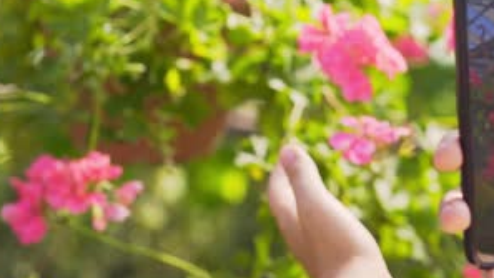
A string stretched from the black phone case @ [463, 100] to the flower cluster @ [69, 193] would measure 1.1 ft.
Seen from the camera, point [228, 67] lies at a depth of 4.0 ft.
Of the plant stem @ [148, 253] and the black phone case, the lower depth value goes to the black phone case.
